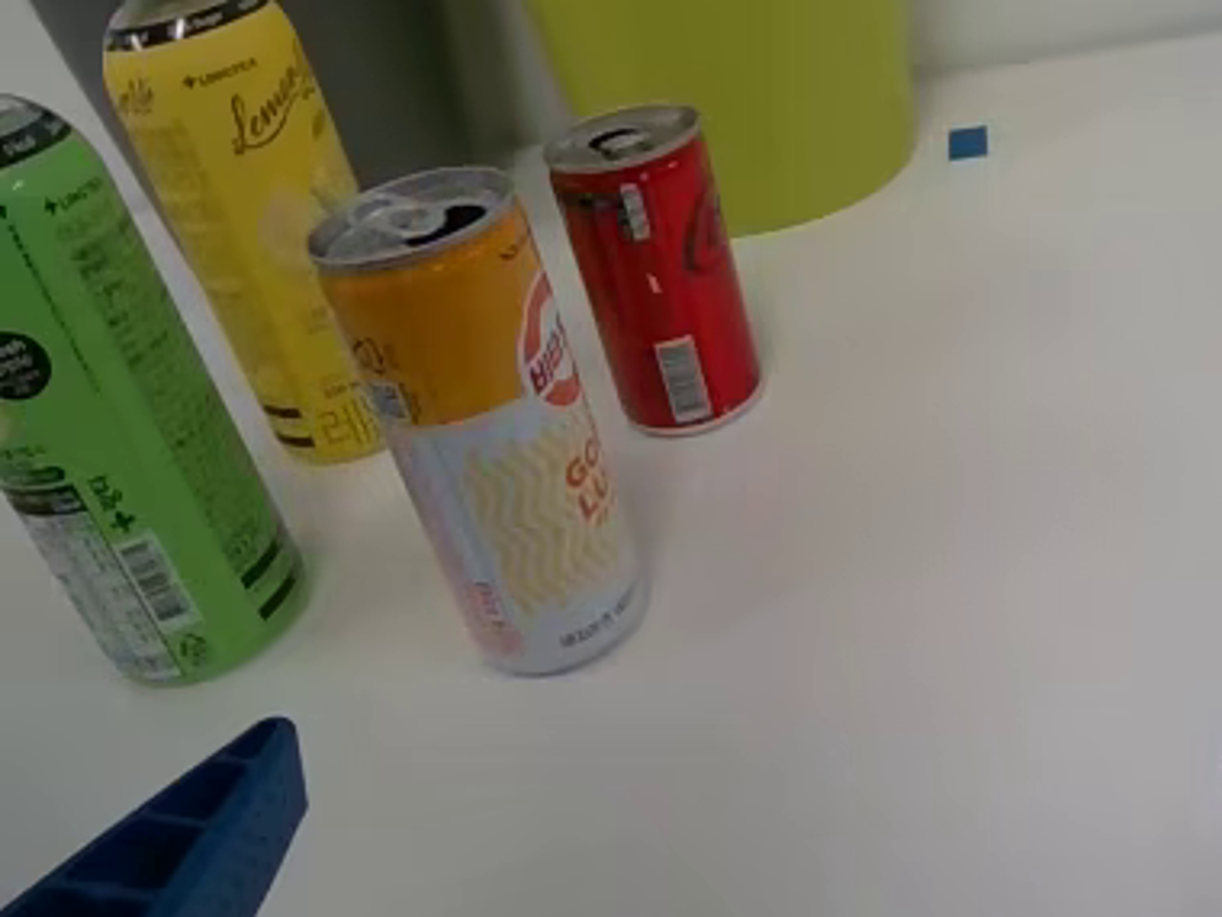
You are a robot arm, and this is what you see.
longest extent of the orange can at <503, 416>:
13.9 cm
the red can at <660, 275> end-to-end length:
11.4 cm
spatial distance the yellow bottle at <233, 194> to the green bottle at <110, 403>:
10.6 cm
